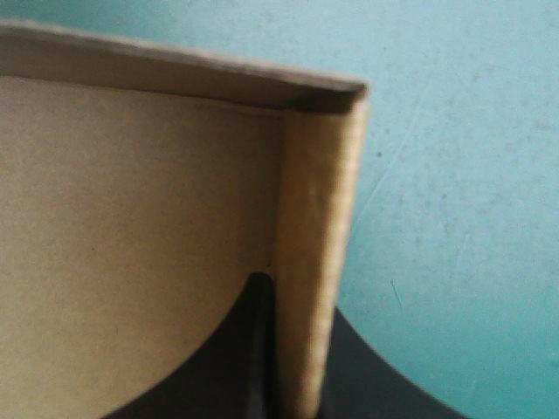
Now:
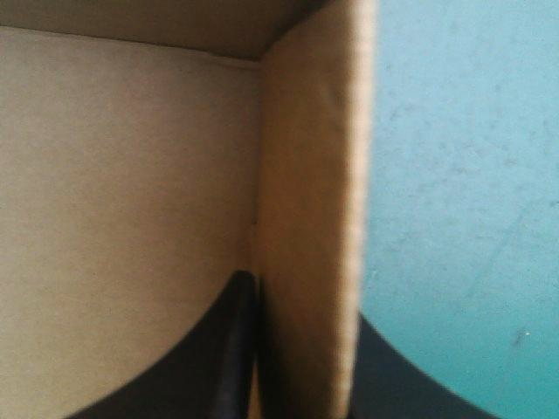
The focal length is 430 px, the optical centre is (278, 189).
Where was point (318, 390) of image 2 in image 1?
on the gripper
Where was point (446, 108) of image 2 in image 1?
out of view
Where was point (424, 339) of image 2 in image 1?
[553, 304]
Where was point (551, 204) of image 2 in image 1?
out of view
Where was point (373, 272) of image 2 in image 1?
[498, 236]
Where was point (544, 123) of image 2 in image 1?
out of view
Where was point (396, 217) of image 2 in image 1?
[520, 177]
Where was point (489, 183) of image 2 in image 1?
out of view
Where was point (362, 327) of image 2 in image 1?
on the gripper
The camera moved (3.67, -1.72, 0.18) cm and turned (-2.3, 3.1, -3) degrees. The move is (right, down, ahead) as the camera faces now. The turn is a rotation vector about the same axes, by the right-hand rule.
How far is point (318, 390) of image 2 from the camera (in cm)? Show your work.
In image 1: it moves with the camera, so can't triangulate
Depth ≈ 7.3 cm
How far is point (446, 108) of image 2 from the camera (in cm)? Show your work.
In image 1: out of view, so can't triangulate
Depth ≈ 16.0 cm
